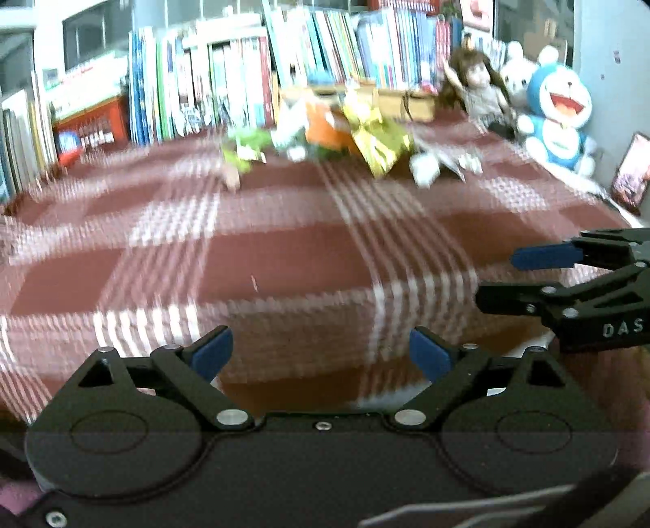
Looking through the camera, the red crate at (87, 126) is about 52.3 cm away.
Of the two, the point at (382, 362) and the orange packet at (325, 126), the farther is the orange packet at (325, 126).
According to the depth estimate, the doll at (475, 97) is 61.4 cm from the camera.
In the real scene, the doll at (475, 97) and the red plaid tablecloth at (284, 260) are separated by 68.9 cm, point to point.
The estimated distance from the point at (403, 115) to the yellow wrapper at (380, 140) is 44.8 cm.
